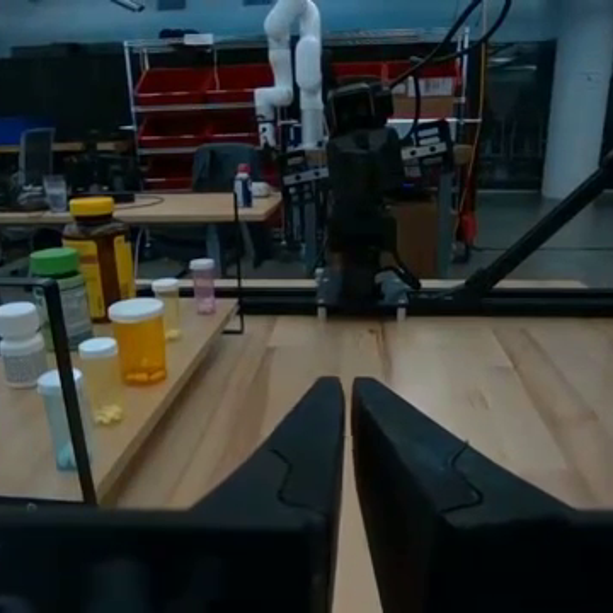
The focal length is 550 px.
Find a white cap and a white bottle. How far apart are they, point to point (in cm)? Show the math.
White cap: at (128, 312), depth ≈ 45.1 cm
White bottle: at (16, 315), depth ≈ 45.2 cm
Offset in the image plane ≈ 9.4 cm
Depth offset = 45.2 - 45.1 = 0.1 cm
Straight-line distance = √(offset in the image plane² + depth offset²) = √(9.4² + 0.1²) = 9.4 cm
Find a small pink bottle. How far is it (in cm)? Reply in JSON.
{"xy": [201, 266], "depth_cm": 63.3}
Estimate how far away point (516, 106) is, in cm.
505.9
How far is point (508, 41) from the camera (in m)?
4.965
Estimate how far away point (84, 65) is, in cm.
443.6
